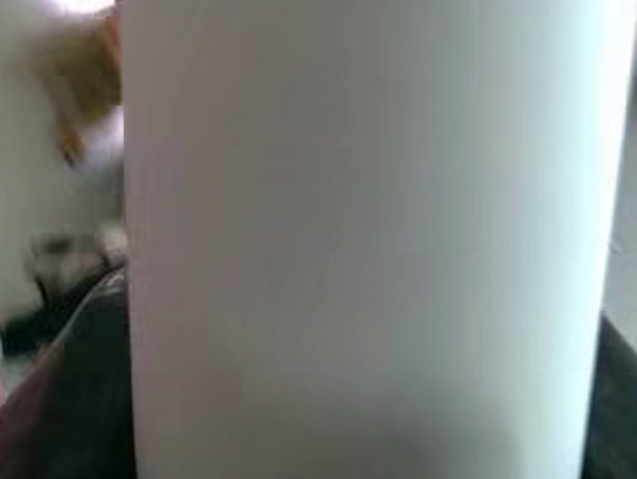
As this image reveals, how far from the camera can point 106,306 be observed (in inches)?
2.44

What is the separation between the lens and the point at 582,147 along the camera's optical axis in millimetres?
53

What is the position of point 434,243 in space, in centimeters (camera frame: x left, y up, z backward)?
(-0.8, 0.0, -5.0)

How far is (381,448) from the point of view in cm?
5.2

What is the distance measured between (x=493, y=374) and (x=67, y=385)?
0.031m

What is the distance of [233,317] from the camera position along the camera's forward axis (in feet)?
0.168

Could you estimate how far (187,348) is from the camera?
53 mm

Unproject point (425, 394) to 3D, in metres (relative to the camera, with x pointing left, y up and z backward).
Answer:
(-0.007, -0.010, -0.051)

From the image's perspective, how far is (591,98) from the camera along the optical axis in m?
0.053

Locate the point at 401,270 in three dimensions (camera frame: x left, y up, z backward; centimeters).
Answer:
(-0.5, -0.2, -5.0)

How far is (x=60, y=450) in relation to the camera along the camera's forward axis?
2.04 inches

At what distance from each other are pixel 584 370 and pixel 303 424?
22mm

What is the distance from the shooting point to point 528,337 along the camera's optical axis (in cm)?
5.3

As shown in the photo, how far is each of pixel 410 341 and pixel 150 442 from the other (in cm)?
2.1

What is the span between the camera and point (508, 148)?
0.050 meters
